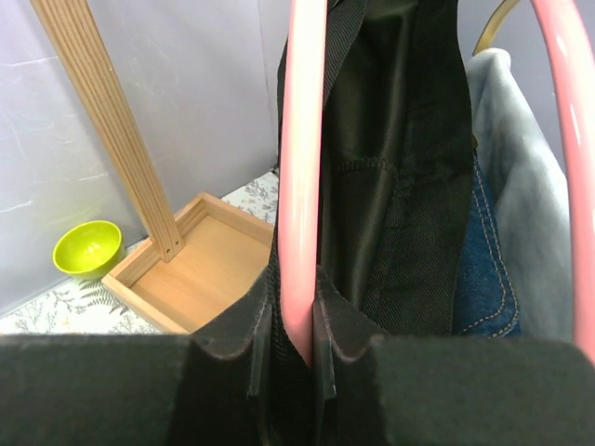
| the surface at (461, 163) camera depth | 7.4 inches |
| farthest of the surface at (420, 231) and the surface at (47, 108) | the surface at (47, 108) |
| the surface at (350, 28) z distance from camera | 5.3 inches |
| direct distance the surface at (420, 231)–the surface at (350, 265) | 1.7 inches |
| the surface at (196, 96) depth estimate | 24.6 inches |
